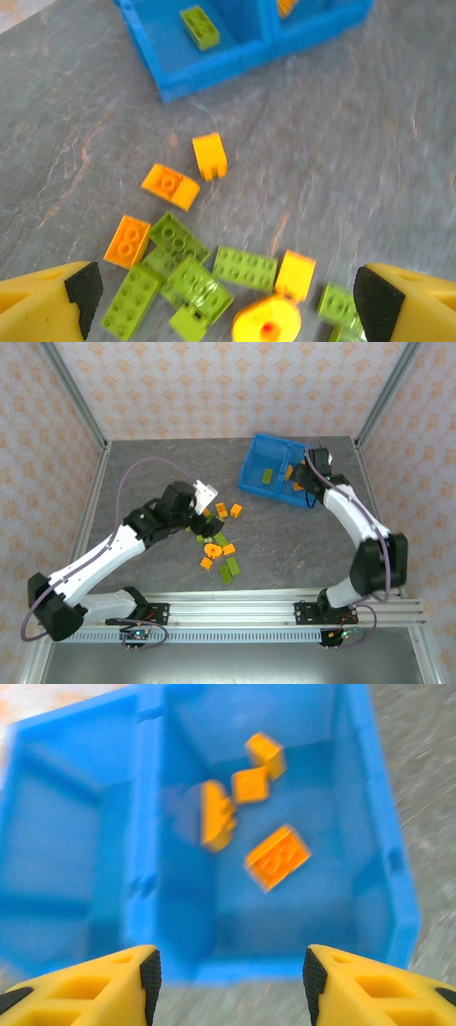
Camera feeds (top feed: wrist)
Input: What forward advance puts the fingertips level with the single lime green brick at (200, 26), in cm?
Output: Looks like 37.9 cm.
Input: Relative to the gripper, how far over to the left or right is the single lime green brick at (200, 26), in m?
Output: Close to 0.042 m to the left.
